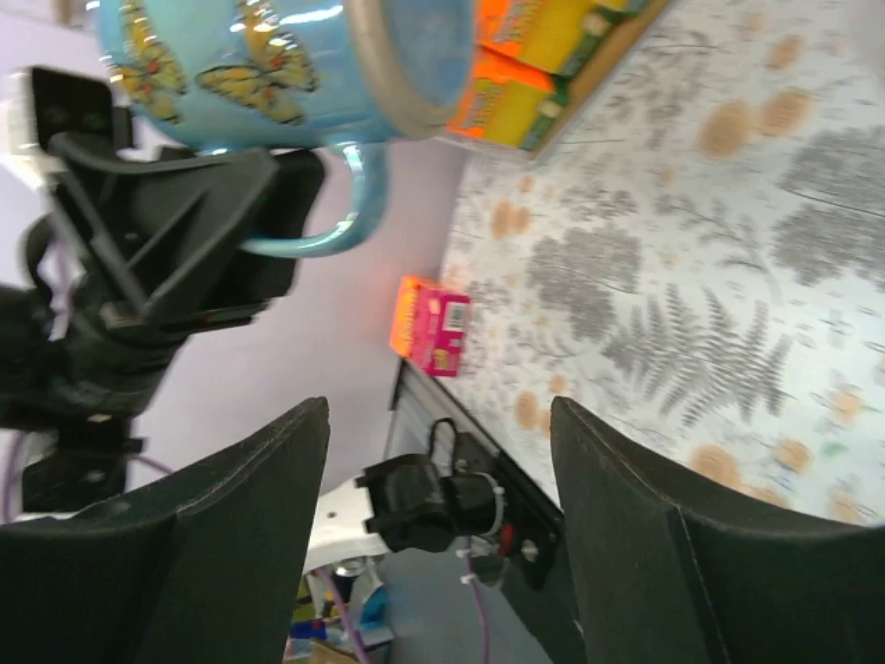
gripper tip distance to the blue mug:
10.1 cm
